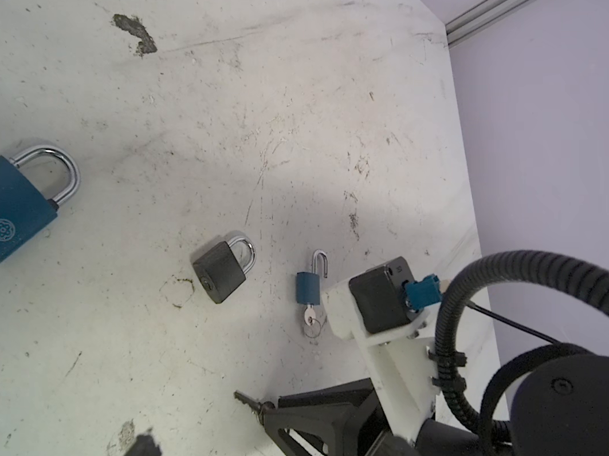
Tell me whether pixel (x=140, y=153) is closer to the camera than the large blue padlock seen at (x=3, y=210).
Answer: no
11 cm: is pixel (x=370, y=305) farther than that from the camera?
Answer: yes
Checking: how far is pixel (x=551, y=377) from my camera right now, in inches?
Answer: 6 in
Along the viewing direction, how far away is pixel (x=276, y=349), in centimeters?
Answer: 30 cm
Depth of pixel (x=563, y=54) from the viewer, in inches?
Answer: 26 in
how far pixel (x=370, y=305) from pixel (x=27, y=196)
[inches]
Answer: 7 in
